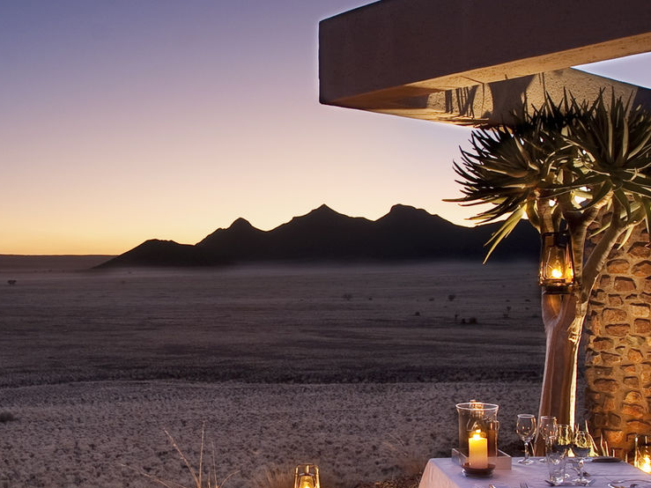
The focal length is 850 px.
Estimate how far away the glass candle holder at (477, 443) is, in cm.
378.3
